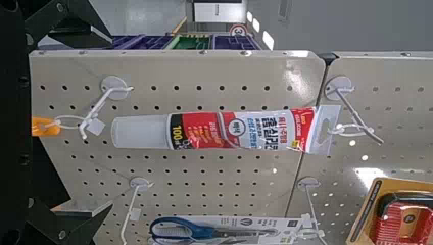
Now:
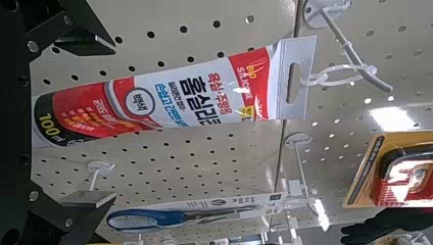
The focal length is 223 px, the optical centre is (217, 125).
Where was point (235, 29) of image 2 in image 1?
[278, 92]
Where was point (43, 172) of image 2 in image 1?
[90, 181]
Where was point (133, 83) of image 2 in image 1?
[234, 115]
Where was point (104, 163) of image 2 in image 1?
[145, 181]
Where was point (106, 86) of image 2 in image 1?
[218, 115]
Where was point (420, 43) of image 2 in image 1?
[400, 120]
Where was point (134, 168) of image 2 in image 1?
[168, 189]
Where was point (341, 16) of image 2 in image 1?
[348, 95]
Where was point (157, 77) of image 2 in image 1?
[249, 114]
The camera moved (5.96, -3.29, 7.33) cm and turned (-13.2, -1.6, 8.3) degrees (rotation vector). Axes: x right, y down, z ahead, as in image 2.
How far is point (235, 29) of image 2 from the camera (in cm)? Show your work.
In image 1: (278, 92)
Lens distortion: small
Without the rotation = (278, 92) rotated by (13.2, 1.6, -8.3) degrees = (279, 26)
Shift in x = 279 - 235 = 44 px
Pixels from centre = 279 - 217 = 62 px
Depth = (focal length · move right - pixels from centre · move ahead) / shift = (223 · 5.96 - 62 · 7.33) / 44 = (1329.08 - 454.46) / 44 = 874.62 / 44 = 19.9 cm
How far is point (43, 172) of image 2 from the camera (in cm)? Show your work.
In image 1: (90, 181)
Lens distortion: small
Without the rotation = (90, 181) rotated by (13.2, 1.6, -8.3) degrees = (108, 144)
Shift in x = 108 - 43 = 65 px
Pixels from centre = 108 - 217 = -109 px
Depth = (focal length · move right - pixels from centre · move ahead) / shift = (223 · 5.96 - (-109) · 7.33) / 65 = (1329.08 - (-798.97)) / 65 = 2128.05 / 65 = 32.7 cm
